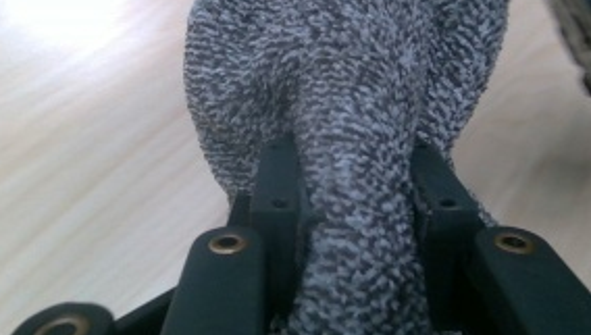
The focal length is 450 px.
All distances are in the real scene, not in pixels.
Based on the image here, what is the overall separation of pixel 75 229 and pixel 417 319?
157 mm

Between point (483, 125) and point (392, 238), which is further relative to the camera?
point (483, 125)

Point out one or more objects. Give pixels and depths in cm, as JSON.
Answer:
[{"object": "grey cloth", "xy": [358, 82], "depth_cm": 8.7}]

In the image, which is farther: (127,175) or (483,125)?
(483,125)

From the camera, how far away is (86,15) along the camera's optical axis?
0.24 m

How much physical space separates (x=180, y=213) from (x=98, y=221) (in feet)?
0.11

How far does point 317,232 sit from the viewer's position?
0.251ft

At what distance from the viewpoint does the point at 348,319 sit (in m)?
0.07

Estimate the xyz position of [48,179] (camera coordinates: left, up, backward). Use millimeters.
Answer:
(106, -5, -196)

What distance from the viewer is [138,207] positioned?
193mm

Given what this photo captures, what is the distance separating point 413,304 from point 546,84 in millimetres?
221

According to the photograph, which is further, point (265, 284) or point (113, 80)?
point (113, 80)

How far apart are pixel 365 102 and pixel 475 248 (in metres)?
0.03

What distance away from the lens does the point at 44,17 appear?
0.787ft

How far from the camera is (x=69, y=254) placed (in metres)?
0.18

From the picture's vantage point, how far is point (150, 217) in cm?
19.2

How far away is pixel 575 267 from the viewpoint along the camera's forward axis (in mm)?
195

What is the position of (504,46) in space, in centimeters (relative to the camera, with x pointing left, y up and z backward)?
(-12.2, 7.0, -25.7)
